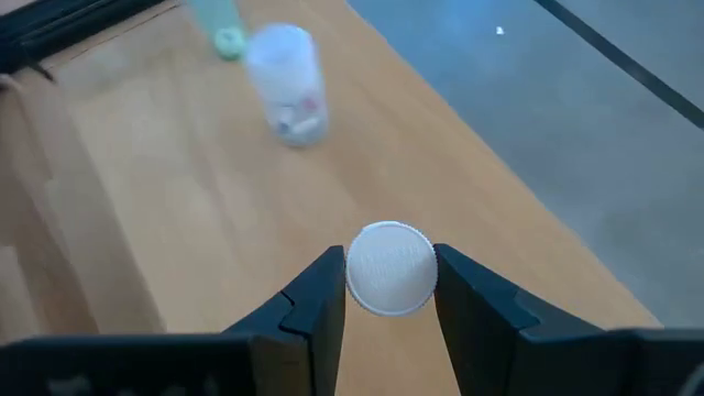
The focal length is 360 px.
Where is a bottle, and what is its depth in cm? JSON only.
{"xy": [282, 65], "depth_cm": 15.7}
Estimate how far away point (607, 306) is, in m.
0.165
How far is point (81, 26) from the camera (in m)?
0.441
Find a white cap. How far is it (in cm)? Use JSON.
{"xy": [392, 262], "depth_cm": 9.9}
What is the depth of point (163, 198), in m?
0.198
